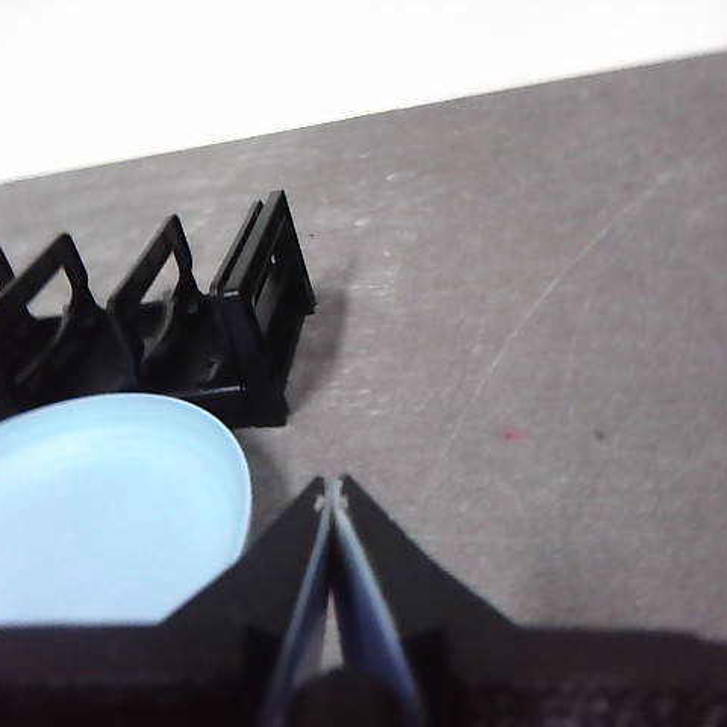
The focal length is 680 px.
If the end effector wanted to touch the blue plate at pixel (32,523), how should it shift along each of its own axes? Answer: Left: 14.2cm, down: 11.5cm, forward: 16.9cm
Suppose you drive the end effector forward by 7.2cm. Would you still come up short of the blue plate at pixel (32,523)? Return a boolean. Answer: True
